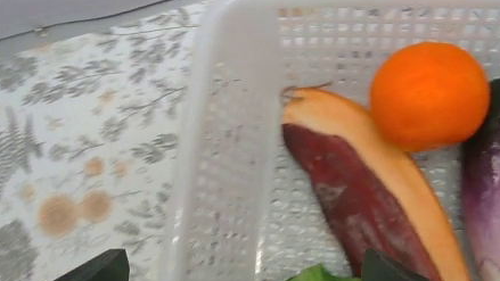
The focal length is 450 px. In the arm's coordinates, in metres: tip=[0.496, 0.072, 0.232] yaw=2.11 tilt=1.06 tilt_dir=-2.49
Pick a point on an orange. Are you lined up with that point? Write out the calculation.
Orange: at (431, 89)
Spot straight below the gripper: (301, 272)
Error right in the picture ≈ 0.089 m
Error up in the picture ≈ 0.108 m
Picture right, in the arm's axes = (cos(yaw), sin(yaw)) = (cos(2.11), sin(2.11)) = (-0.513, 0.858)
Picture up, in the arm's axes = (-sin(yaw), cos(yaw)) = (-0.858, -0.513)
Move = error right × picture right + error up × picture up = 0.089 × (-0.513, 0.858) + 0.108 × (-0.858, -0.513) = (-0.138, 0.021) m
New position = tip + move = (0.496, 0.072) + (-0.138, 0.021) = (0.358, 0.093) m
Distance to move = √((-0.138)² + 0.021²) = 0.140 m
Lined up (within 0.02 m)? 0.140 ≥ 0.02, so no
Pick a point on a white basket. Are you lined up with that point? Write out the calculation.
White basket: at (248, 225)
Spot straight below the gripper: (301, 272)
Error right in the picture ≈ -0.041 m
Error up in the picture ≈ 0.037 m
Picture right, in the arm's axes = (cos(yaw), sin(yaw)) = (cos(2.11), sin(2.11)) = (-0.513, 0.858)
Picture up, in the arm's axes = (-sin(yaw), cos(yaw)) = (-0.858, -0.513)
Move = error right × picture right + error up × picture up = -0.041 × (-0.513, 0.858) + 0.037 × (-0.858, -0.513) = (-0.011, -0.054) m
New position = tip + move = (0.496, 0.072) + (-0.011, -0.054) = (0.485, 0.018) m
Distance to move = √((-0.011)² + (-0.054)²) = 0.055 m
Lined up (within 0.02 m)? 0.055 ≥ 0.02, so no
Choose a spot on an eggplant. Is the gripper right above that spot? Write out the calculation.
Eggplant: at (496, 154)
Spot straight below the gripper: (301, 272)
Error right in the picture ≈ 0.138 m
Error up in the picture ≈ 0.078 m
Picture right, in the arm's axes = (cos(yaw), sin(yaw)) = (cos(2.11), sin(2.11)) = (-0.513, 0.858)
Picture up, in the arm's axes = (-sin(yaw), cos(yaw)) = (-0.858, -0.513)
Move = error right × picture right + error up × picture up = 0.138 × (-0.513, 0.858) + 0.078 × (-0.858, -0.513) = (-0.138, 0.078) m
New position = tip + move = (0.496, 0.072) + (-0.138, 0.078) = (0.358, 0.150) m
Distance to move = √((-0.138)² + 0.078²) = 0.159 m
Lined up (within 0.02 m)? 0.159 ≥ 0.02, so no
